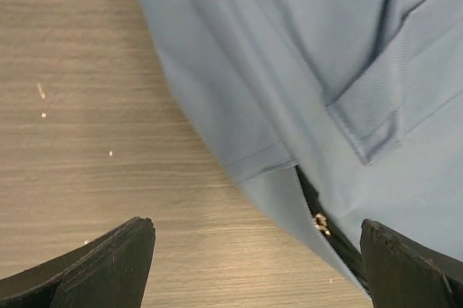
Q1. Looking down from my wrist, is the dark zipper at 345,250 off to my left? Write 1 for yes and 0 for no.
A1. 0

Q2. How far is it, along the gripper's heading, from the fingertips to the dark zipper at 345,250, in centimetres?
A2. 5.6 cm

